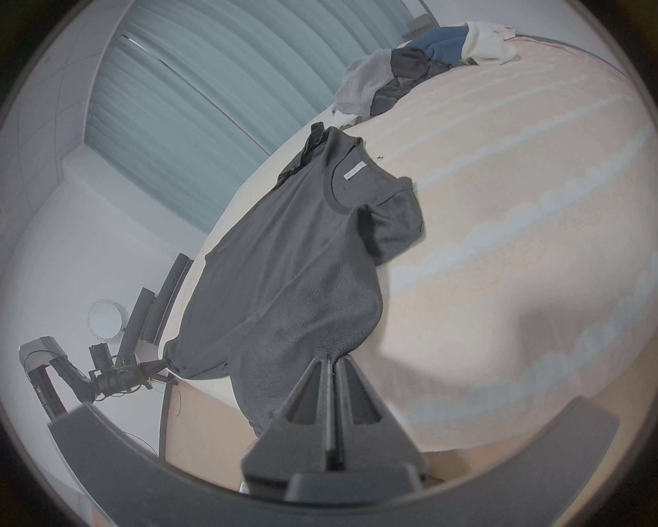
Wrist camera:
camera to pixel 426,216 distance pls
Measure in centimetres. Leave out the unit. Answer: 11.7
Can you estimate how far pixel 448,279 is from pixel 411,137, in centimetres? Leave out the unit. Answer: 19.0
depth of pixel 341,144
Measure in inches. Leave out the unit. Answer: 10.9
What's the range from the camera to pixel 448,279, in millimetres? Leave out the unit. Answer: 87
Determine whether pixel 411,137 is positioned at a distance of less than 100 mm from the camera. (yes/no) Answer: no
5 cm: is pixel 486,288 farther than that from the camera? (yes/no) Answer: yes
